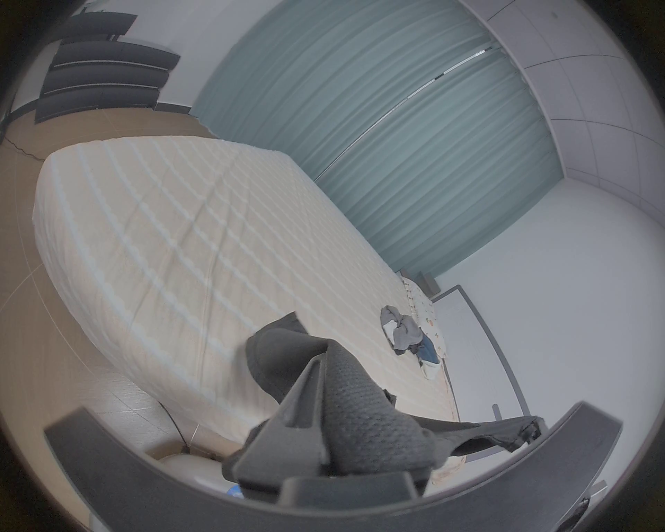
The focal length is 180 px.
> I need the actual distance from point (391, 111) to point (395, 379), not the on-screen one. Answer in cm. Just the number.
183.6
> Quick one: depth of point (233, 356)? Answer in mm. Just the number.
263
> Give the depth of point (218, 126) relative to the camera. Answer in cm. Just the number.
136.0
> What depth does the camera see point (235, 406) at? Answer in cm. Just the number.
21.6
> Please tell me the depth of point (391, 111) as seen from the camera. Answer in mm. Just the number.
1173
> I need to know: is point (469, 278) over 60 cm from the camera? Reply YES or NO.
YES
